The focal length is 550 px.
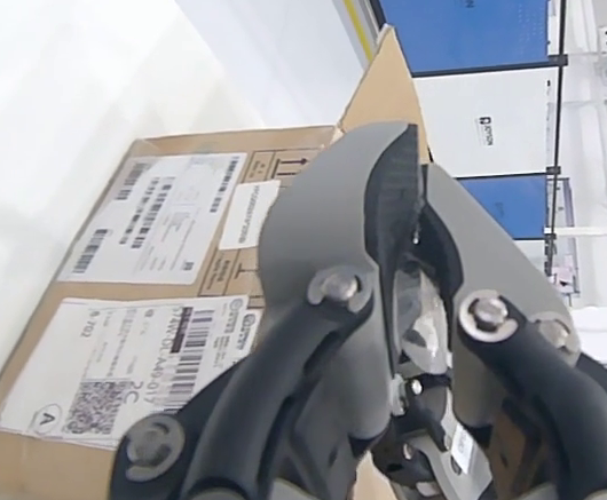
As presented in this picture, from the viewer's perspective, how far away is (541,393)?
0.075 meters

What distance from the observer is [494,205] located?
4809 mm

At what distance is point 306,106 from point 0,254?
6.690 feet

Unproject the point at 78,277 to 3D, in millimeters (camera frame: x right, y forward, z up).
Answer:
(-128, 347, -15)

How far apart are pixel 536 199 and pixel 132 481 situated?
496.9cm

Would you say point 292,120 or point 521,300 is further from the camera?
point 292,120

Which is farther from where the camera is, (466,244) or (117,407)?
(117,407)

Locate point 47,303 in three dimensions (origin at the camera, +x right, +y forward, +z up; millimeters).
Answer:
(-143, 344, -29)

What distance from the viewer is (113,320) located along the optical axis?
0.322 m

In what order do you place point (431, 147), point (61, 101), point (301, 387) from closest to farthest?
1. point (301, 387)
2. point (61, 101)
3. point (431, 147)

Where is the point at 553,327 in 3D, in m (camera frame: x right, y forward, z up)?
(0.041, 0.086, -0.013)

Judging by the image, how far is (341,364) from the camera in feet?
0.295

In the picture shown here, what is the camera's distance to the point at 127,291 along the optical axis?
0.329 meters

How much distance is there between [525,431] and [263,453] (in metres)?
0.037

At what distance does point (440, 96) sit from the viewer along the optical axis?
11.557 feet

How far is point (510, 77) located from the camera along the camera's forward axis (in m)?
3.214

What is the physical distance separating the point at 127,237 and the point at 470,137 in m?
3.898

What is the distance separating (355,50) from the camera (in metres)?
2.892

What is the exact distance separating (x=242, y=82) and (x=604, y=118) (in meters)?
5.797

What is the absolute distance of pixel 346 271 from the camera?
0.092 meters

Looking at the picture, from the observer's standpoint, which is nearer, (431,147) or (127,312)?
(127,312)

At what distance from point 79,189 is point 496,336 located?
353 millimetres

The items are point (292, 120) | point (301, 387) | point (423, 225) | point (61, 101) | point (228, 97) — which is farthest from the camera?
point (292, 120)
